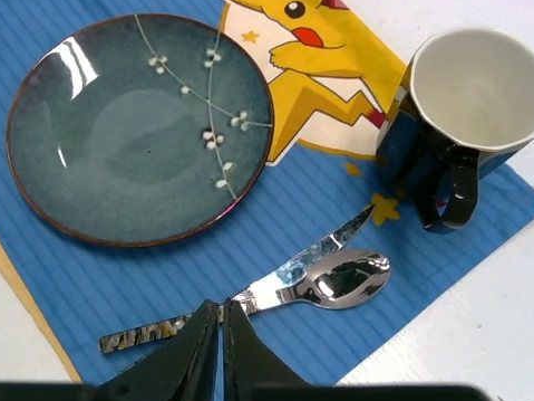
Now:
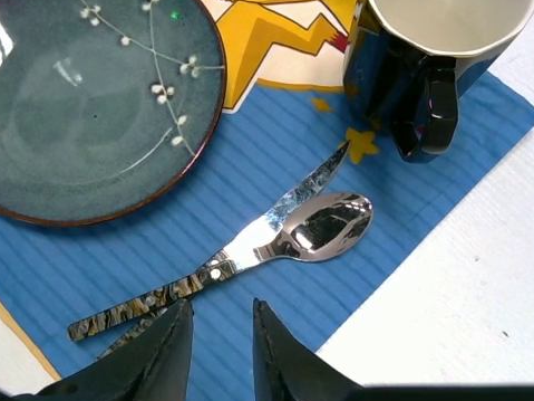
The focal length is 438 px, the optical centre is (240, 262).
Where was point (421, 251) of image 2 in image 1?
[430, 313]
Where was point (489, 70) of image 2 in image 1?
[506, 162]
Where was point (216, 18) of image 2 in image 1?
[268, 82]
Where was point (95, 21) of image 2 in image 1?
[160, 70]
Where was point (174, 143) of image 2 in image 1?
[218, 185]
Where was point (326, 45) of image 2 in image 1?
[362, 118]
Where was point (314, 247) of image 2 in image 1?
[335, 295]
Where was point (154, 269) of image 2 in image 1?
[184, 297]
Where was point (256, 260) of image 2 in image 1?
[279, 301]
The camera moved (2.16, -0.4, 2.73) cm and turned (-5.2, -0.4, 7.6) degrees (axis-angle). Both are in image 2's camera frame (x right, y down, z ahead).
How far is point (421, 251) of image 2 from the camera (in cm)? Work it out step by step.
In image 1: (430, 313)
Lens distortion: small
With the camera's turn undone = (430, 313) rotated by (5.2, 0.4, -7.6) degrees = (435, 248)
Parallax in x = 435 - 421 = 14 px
Pixels from centre = 435 - 240 = 195 px
Depth = (focal length · move right - pixels from centre · move ahead) / parallax = (438 · 2.16 - 195 · 2.73) / 14 = (946.08 - 532.35) / 14 = 413.73 / 14 = 29.6 cm
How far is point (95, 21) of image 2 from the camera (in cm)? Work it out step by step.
In image 1: (160, 70)
Lens distortion: small
With the camera's turn undone = (160, 70) rotated by (5.2, 0.4, -7.6) degrees = (131, 34)
Parallax in x = 131 - 95 = 36 px
Pixels from centre = 131 - 240 = -109 px
Depth = (focal length · move right - pixels from centre · move ahead) / parallax = (438 · 2.16 - (-109) · 2.73) / 36 = (946.08 - (-297.57)) / 36 = 1243.65 / 36 = 34.5 cm
